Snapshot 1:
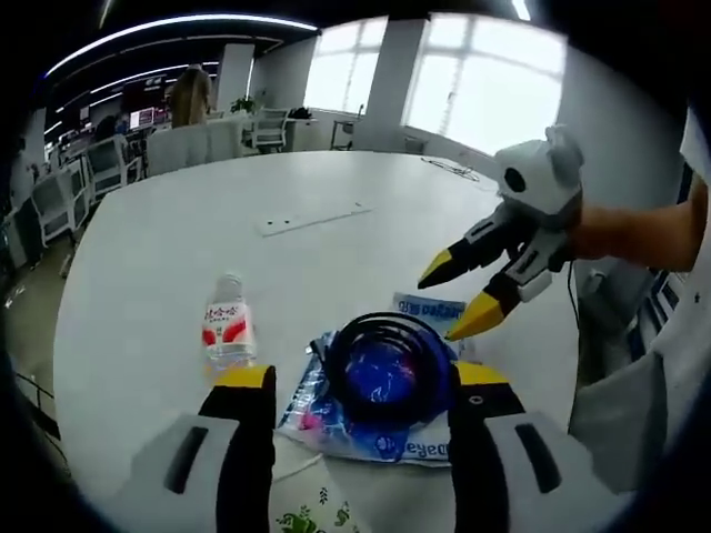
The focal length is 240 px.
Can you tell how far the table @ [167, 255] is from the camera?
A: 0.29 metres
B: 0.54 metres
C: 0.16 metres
A: 0.29 metres
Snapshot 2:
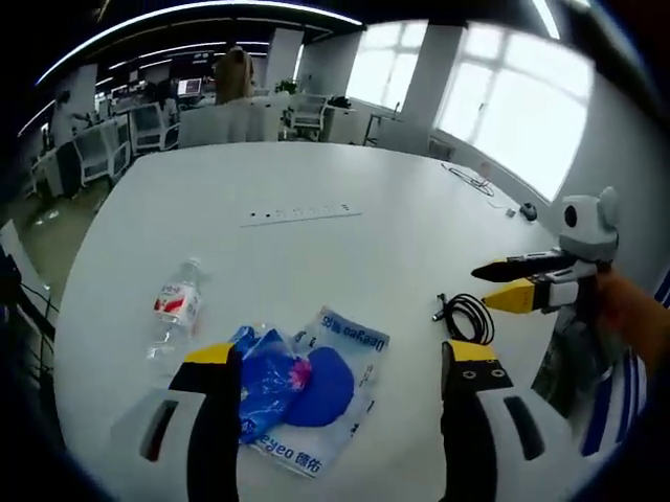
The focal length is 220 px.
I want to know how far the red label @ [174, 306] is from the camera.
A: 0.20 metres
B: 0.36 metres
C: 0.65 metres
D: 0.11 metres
A: 0.20 metres
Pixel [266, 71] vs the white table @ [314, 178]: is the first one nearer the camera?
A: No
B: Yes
A: No
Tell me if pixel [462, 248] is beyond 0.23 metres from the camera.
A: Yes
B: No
A: Yes
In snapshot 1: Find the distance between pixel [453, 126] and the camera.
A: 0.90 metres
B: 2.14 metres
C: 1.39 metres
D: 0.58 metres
B: 2.14 metres
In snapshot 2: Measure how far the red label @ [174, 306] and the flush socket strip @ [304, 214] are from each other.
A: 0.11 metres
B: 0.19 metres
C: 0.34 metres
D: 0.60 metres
C: 0.34 metres
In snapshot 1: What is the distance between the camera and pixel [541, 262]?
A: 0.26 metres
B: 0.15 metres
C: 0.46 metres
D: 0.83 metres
B: 0.15 metres
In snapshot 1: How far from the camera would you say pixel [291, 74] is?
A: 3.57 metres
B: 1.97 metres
A: 3.57 metres
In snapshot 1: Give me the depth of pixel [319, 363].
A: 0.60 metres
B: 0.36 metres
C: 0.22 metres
C: 0.22 metres
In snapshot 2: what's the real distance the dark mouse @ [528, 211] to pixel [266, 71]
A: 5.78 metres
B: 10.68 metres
A: 5.78 metres
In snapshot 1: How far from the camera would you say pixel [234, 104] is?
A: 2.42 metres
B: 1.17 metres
A: 2.42 metres
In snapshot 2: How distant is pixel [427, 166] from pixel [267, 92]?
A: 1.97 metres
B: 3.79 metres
B: 3.79 metres
